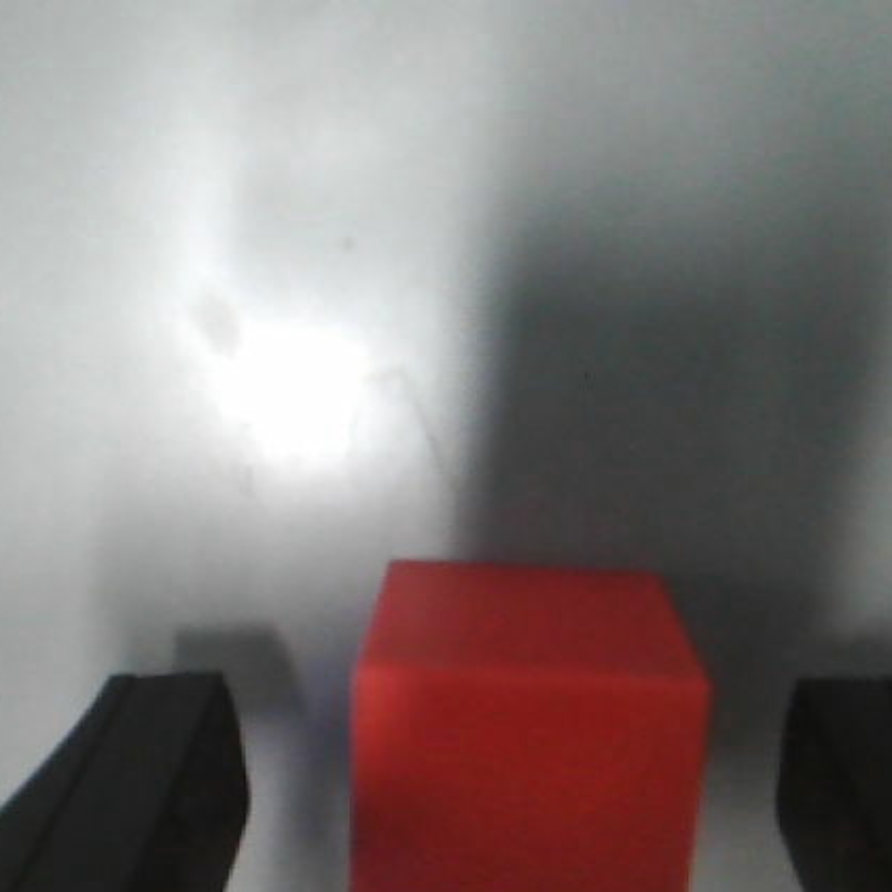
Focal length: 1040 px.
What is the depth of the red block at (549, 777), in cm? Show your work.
Physical span ≈ 3.7 cm
Opposite edges: (352, 769), (697, 784)
Span in pixels = √((697 - 352)² + (784 - 769)²) = 345 px
Distance = focal length × physical span / span in pixels = 1040 × 3.7 / 345 = 11.2 cm
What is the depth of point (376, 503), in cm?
14.6
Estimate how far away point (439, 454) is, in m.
0.144
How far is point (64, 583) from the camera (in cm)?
15.3
